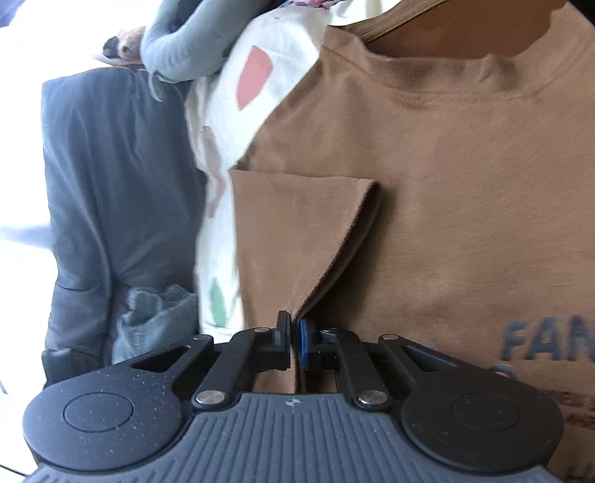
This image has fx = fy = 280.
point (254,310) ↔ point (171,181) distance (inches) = 13.9
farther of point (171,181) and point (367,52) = point (171,181)
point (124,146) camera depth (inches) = 16.7
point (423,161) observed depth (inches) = 4.4
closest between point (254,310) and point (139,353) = point (254,310)
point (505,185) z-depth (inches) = 3.0
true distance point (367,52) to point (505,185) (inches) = 4.0
